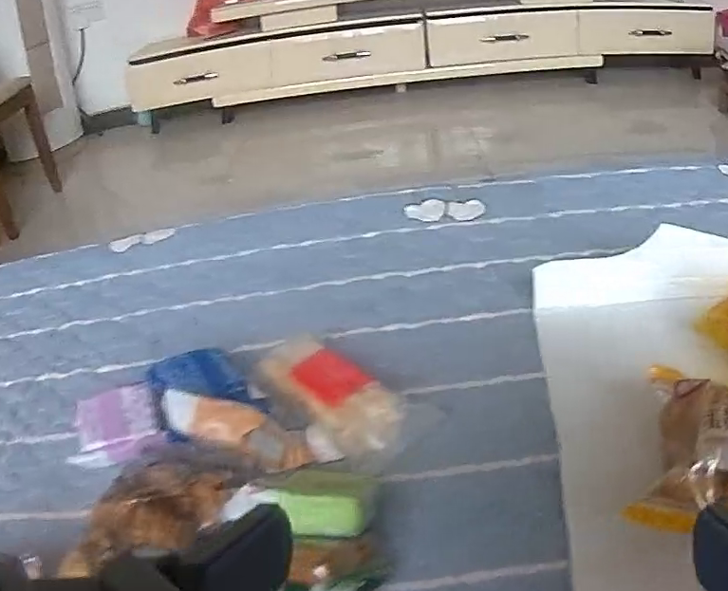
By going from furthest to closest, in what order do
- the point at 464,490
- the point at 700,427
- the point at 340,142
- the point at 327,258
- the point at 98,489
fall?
the point at 340,142, the point at 327,258, the point at 98,489, the point at 464,490, the point at 700,427

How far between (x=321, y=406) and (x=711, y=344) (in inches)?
8.55

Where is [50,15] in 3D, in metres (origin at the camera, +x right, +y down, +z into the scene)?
(-1.233, -1.065, 2.396)

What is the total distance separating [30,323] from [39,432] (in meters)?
0.143

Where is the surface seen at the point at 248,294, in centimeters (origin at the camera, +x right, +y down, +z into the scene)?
(-8.0, -0.1, 48.7)

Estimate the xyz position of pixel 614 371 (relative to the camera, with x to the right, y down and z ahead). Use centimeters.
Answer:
(13.2, 4.0, 36.2)

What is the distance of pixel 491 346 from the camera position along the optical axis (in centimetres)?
39.8

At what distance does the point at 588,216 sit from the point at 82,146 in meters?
2.518

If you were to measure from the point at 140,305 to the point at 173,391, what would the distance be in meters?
0.168

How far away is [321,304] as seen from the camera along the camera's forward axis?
18.16 inches

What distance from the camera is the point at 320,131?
2.303 metres

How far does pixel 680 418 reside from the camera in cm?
28.2

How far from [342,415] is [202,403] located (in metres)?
0.068

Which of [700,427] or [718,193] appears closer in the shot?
[700,427]

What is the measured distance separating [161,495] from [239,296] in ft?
0.673

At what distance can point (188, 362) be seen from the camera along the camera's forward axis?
0.391 metres

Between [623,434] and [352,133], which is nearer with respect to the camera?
[623,434]

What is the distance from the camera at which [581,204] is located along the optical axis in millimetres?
536

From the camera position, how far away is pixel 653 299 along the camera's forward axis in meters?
0.409

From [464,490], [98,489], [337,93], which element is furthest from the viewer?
[337,93]

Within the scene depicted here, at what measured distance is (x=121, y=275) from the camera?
0.546m

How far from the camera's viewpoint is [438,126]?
2181mm

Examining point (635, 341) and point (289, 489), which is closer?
point (289, 489)
